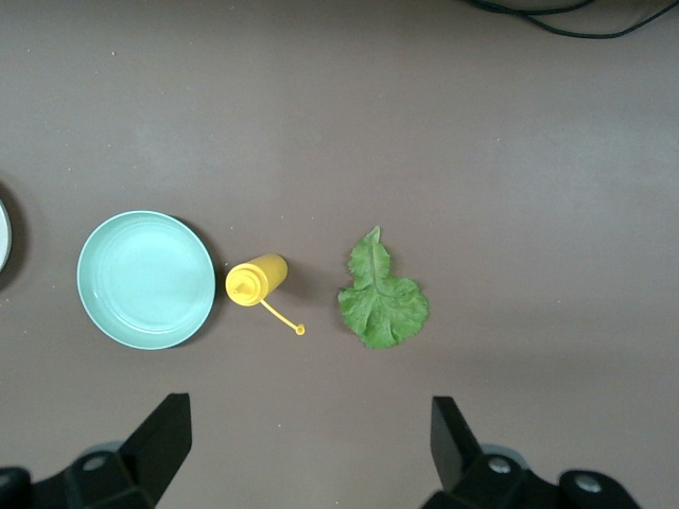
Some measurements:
Suppose someone pokes the mint green plate at <146, 278> so it slides right in the picture; does it go toward the centre or away from the centre of the frame?
toward the centre
If I put my fingers on the left side of the green lettuce leaf, from the camera's view, are they between the green lettuce leaf and the yellow squeeze bottle at <257, 280>?
yes
In a horizontally flipped copy of this photo, which side of the yellow squeeze bottle at <257, 280> would the green lettuce leaf be on: right or left?
left
